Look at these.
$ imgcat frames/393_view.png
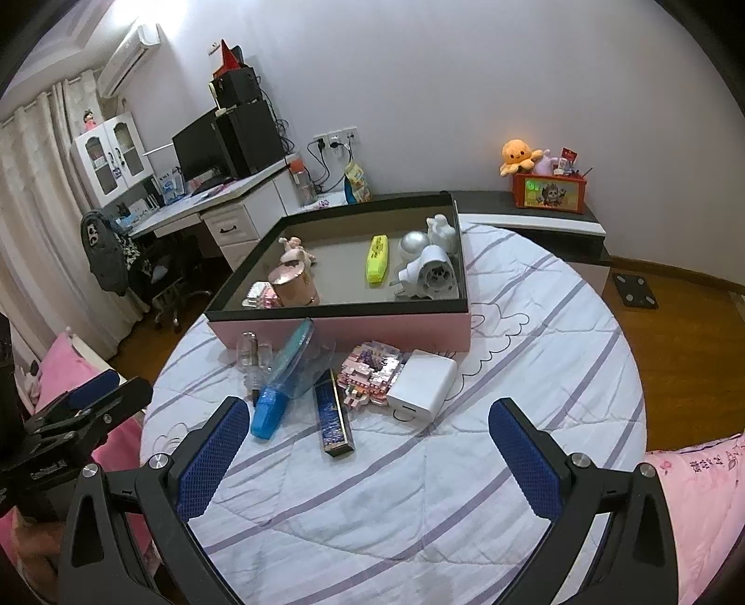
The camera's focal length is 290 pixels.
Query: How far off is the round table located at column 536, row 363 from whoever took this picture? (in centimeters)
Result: 21.4 centimeters
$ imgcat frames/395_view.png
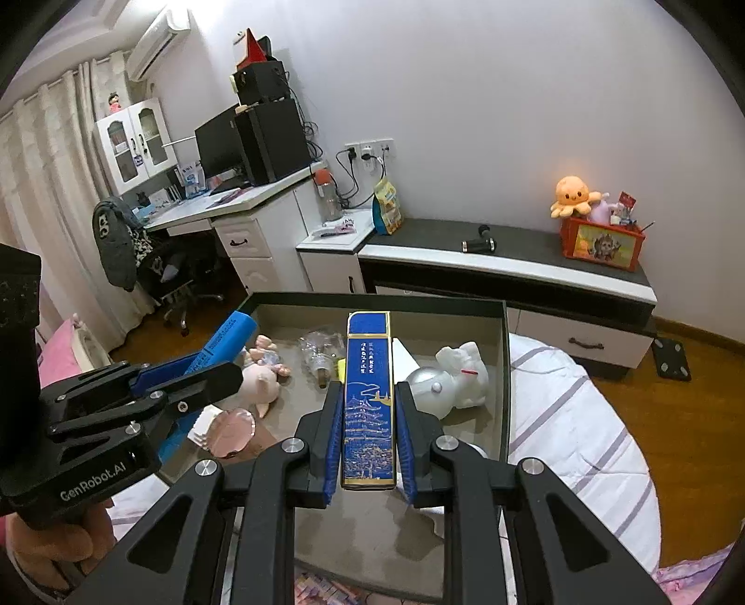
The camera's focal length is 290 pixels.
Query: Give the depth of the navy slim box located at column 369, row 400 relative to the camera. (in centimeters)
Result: 10.8 centimeters
